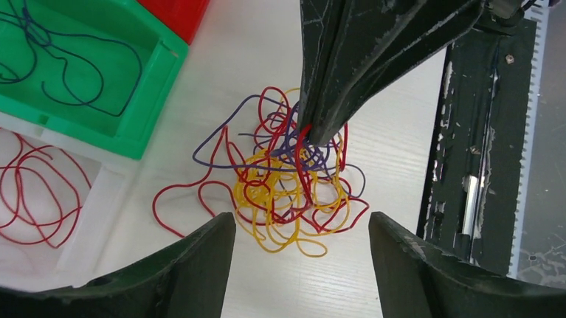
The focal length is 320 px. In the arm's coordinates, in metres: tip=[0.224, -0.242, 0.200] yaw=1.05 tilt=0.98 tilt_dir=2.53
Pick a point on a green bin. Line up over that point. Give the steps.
Green bin: at (153, 104)
Where the gripper would land: (279, 212)
Offset right in the picture ≈ -0.117 m
Offset up in the picture ≈ 0.099 m
Picture right, in the arm's axes = (cos(yaw), sin(yaw)) = (cos(1.05), sin(1.05)) = (0.498, 0.867)
Picture up, in the arm's axes = (-sin(yaw), cos(yaw)) = (-0.867, 0.498)
Move = offset right × picture right + offset up × picture up = -0.117 × (0.498, 0.867) + 0.099 × (-0.867, 0.498) = (-0.144, -0.052) m
New position = tip + move = (0.224, -0.242) + (-0.144, -0.052) = (0.080, -0.294) m
Distance to move = √((-0.144)² + (-0.052)²) = 0.153 m
Already lined up (within 0.02 m)? 0.153 ≥ 0.02, so no
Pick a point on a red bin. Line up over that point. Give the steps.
Red bin: at (175, 15)
Where the gripper would land: (279, 212)
Offset right in the picture ≈ -0.097 m
Offset up in the picture ≈ 0.179 m
Picture right, in the arm's axes = (cos(yaw), sin(yaw)) = (cos(1.05), sin(1.05)) = (0.498, 0.867)
Picture up, in the arm's axes = (-sin(yaw), cos(yaw)) = (-0.867, 0.498)
Move = offset right × picture right + offset up × picture up = -0.097 × (0.498, 0.867) + 0.179 × (-0.867, 0.498) = (-0.203, 0.005) m
New position = tip + move = (0.224, -0.242) + (-0.203, 0.005) = (0.021, -0.237) m
Distance to move = √((-0.203)² + 0.005²) = 0.203 m
Already lined up (within 0.02 m)? 0.203 ≥ 0.02, so no
